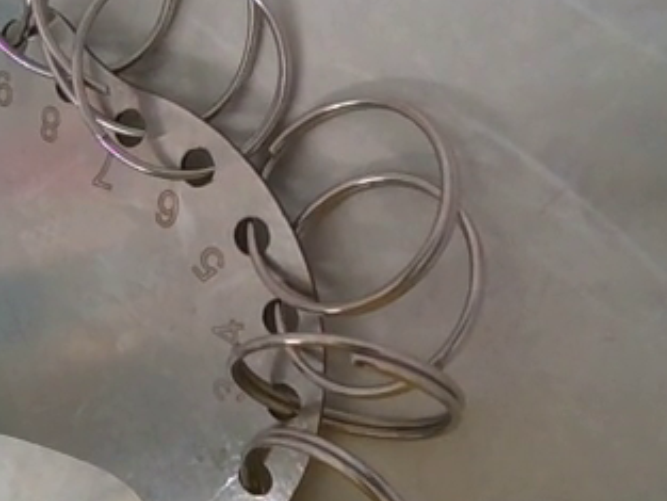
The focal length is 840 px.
range to the spot at (7, 88) - 4in
lens-to-spot at (160, 92) distance - 4in
camera range to the spot at (478, 20) - 3in
the spot at (269, 184) observed depth - 4in
depth reading for the spot at (103, 254) - 4in
the spot at (111, 67) z distance from camera - 4in
